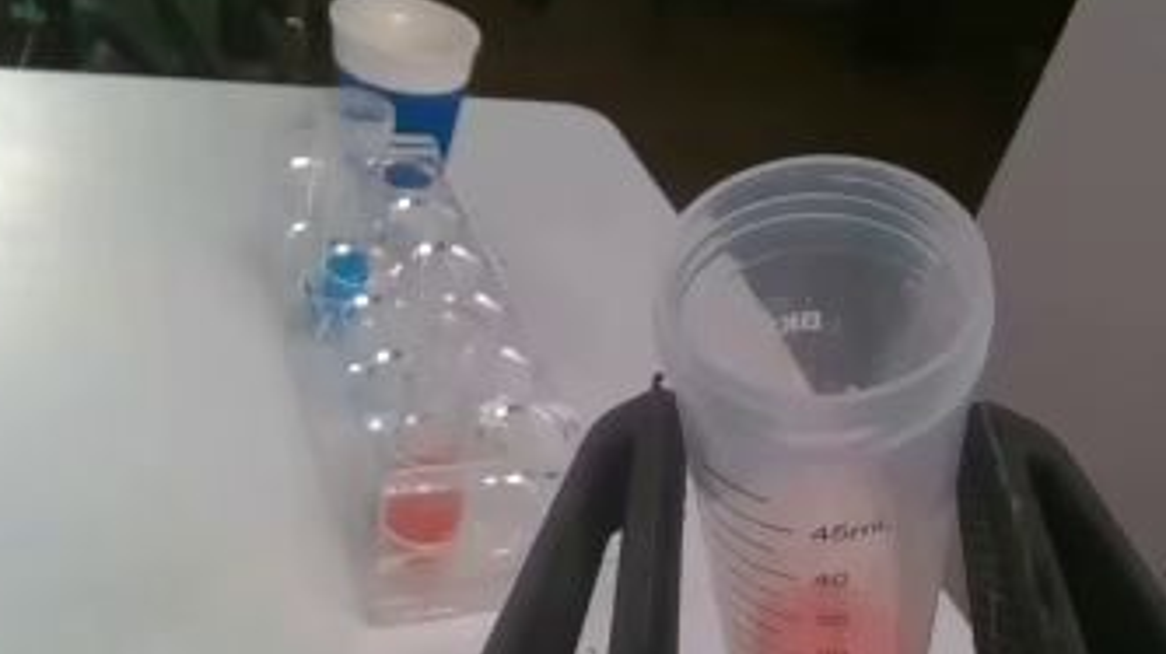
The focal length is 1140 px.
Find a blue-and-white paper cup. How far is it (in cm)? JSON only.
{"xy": [407, 43], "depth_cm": 61.9}
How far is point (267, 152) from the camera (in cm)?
64.8
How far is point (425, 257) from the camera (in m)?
0.494
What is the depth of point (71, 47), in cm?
119.6
